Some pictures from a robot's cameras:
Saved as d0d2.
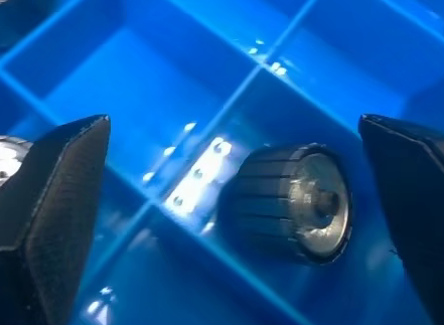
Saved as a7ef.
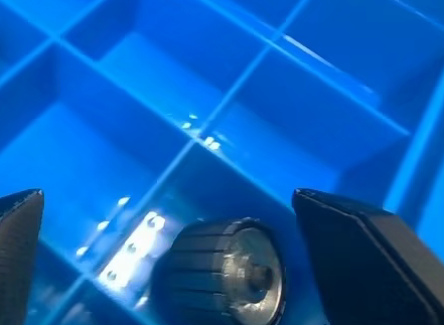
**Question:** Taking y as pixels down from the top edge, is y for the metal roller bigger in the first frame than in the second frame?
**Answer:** No

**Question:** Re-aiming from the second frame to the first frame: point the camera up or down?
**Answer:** Down

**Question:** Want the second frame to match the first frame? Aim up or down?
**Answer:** Down

